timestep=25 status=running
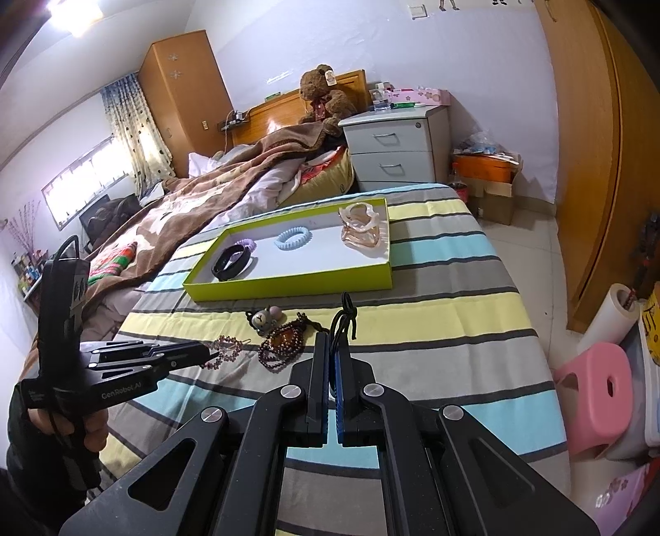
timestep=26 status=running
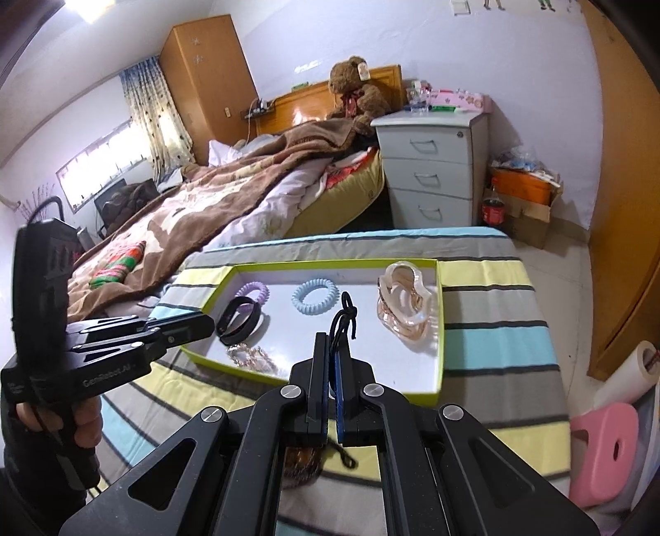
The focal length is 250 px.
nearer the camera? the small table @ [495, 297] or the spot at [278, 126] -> The small table @ [495, 297].
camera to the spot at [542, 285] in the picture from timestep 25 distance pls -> 721 mm.
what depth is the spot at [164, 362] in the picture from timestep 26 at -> 287 mm.
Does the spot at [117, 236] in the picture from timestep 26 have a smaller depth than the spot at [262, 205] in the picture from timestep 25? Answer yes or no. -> No.
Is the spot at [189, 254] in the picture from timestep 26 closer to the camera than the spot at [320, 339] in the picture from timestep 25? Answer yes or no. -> No.
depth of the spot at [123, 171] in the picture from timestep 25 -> 1922 mm.
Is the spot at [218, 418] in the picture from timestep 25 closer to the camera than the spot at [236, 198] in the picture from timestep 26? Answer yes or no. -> Yes.
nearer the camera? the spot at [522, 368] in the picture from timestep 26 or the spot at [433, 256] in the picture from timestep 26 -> The spot at [522, 368] in the picture from timestep 26.
